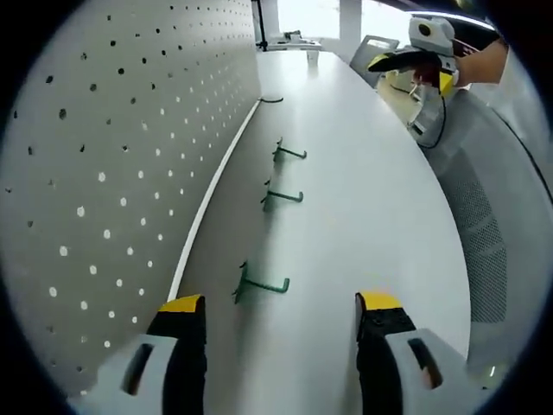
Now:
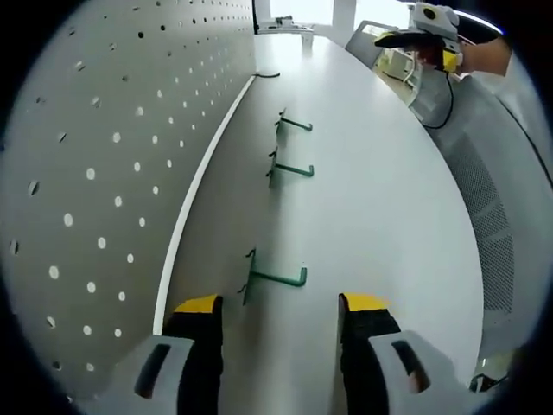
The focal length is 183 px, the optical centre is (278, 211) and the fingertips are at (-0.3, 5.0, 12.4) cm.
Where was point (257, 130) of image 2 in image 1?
[257, 158]
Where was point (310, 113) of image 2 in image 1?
[308, 140]
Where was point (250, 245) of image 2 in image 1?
[243, 258]
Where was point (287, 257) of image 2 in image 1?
[274, 268]
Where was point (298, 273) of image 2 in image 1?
[282, 282]
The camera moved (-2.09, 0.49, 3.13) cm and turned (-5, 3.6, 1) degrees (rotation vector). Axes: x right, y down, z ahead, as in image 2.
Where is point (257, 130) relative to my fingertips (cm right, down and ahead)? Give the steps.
In image 1: (257, 158)
Lens distortion: too large to triangulate
Depth ≈ 21.7 cm
Right of the camera ≈ -2.8 cm
Down from the camera ≈ -10.4 cm
Offset = (right, down, depth) − fingertips = (-2.8, -10.4, 21.7) − (-0.3, 5.0, 12.4) = (-2.5, -15.4, 9.3) cm
If I closed now, would that point be between the fingertips? no
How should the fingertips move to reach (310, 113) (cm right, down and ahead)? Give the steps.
In image 1: (308, 140)
Lens distortion: too large to triangulate
Depth ≈ 23.8 cm
Right of the camera ≈ 4.7 cm
Down from the camera ≈ -14.3 cm
Offset = (right, down, depth) − fingertips = (4.7, -14.3, 23.8) − (-0.3, 5.0, 12.4) = (5.0, -19.3, 11.4) cm
If I closed now, would that point be between the fingertips? no
